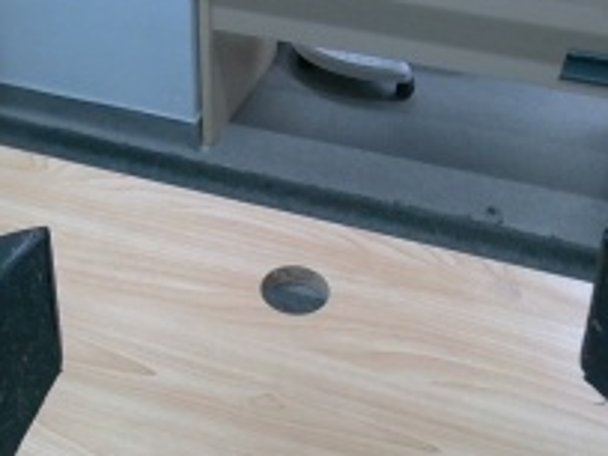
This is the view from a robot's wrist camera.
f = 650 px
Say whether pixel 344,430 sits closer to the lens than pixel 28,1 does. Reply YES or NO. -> YES
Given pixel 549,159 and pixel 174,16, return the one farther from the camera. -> pixel 549,159
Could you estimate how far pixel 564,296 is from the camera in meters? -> around 0.49m
